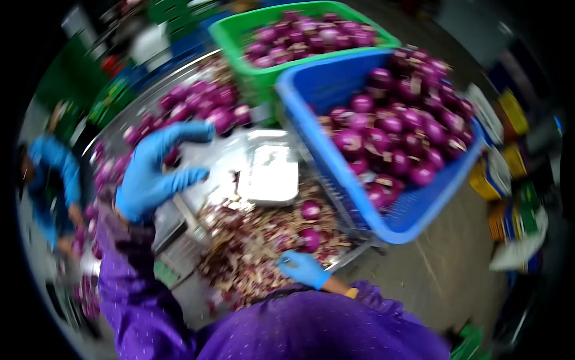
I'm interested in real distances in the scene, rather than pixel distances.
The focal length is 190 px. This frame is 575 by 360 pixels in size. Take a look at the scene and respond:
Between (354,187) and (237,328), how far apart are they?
30.8 centimetres

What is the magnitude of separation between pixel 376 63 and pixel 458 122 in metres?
0.327

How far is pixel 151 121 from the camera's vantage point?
0.563 m

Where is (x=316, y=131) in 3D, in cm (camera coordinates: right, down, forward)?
(3.9, -8.2, 32.7)

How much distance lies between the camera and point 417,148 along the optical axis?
0.468 metres

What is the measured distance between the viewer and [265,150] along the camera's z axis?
50.0 centimetres

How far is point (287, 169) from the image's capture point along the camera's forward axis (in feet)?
1.527

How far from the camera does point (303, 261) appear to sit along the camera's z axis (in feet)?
1.268

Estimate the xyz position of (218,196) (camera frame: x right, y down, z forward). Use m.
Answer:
(-0.256, 0.066, 0.581)

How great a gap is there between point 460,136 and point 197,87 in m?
0.974

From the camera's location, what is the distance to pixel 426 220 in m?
0.278

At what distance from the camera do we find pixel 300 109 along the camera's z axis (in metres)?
0.337

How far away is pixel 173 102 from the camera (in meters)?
0.616

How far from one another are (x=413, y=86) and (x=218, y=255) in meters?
0.751

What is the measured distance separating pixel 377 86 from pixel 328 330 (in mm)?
650

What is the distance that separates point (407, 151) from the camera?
1.571 ft

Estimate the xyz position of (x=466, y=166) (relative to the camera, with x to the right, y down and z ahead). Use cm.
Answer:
(47.5, -2.7, 34.3)
